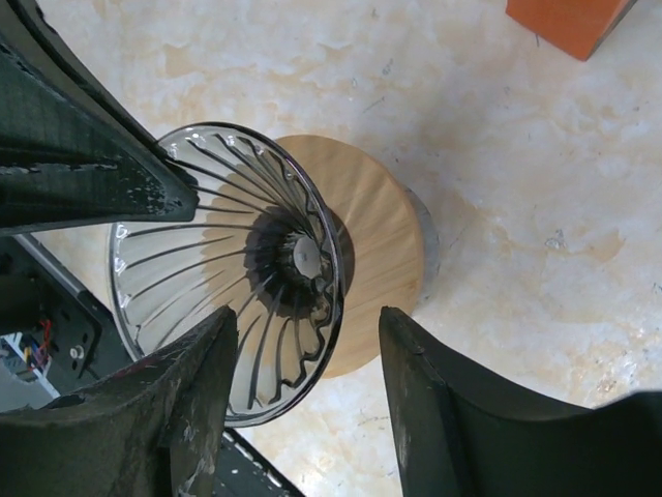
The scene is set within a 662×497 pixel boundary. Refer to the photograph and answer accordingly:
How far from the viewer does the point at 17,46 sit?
0.123 m

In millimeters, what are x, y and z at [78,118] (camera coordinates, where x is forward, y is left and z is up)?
(145, 84, 43)

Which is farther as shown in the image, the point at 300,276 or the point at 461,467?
the point at 300,276

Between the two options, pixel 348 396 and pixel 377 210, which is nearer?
pixel 377 210

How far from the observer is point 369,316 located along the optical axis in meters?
0.204

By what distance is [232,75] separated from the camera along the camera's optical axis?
0.355m

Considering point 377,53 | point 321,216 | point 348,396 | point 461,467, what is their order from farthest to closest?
point 348,396 > point 377,53 > point 321,216 > point 461,467

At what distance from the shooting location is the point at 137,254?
7.41 inches

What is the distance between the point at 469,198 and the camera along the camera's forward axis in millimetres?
286

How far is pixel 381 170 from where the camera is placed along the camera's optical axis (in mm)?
198

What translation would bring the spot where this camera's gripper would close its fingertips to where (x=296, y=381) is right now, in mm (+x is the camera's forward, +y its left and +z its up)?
(3, 5, -24)

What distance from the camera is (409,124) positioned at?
29.9 centimetres

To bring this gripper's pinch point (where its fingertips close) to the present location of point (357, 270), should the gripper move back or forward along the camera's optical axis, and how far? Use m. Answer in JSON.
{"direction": "forward", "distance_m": 0.056}

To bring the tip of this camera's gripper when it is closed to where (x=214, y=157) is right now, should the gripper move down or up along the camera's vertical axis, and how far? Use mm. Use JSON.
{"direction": "up", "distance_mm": 56}

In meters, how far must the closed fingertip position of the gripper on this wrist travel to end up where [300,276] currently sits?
0.078

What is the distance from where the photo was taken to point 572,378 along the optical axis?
26.8cm

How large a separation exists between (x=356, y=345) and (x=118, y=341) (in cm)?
31.6

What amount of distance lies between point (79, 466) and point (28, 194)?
139 millimetres

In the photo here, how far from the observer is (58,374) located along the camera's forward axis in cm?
46.2

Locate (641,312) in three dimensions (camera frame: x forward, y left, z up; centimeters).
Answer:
(25.1, -17.4, -3.6)

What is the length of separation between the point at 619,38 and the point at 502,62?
0.197 feet

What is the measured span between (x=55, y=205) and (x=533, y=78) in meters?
0.258

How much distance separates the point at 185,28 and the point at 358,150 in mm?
258

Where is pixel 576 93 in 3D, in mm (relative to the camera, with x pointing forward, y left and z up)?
(257, -140, 88)

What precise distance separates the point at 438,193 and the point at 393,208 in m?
0.108

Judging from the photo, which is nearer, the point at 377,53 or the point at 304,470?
the point at 377,53

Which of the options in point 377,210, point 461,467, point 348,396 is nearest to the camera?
point 461,467
